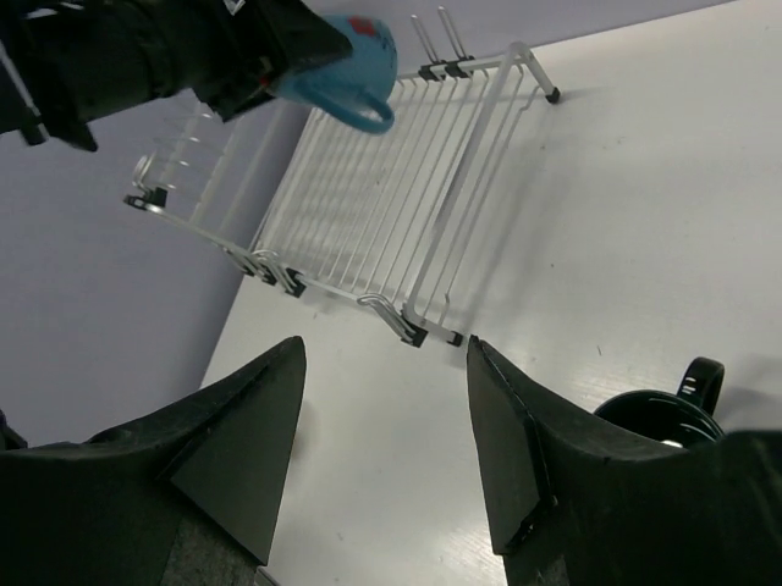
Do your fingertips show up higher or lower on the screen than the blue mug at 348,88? Lower.
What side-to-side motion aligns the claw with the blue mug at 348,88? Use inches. 1.6 inches to the left.
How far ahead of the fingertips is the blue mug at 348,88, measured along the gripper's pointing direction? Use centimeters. 30.1 centimeters.
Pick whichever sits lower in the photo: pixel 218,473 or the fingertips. Pixel 218,473.
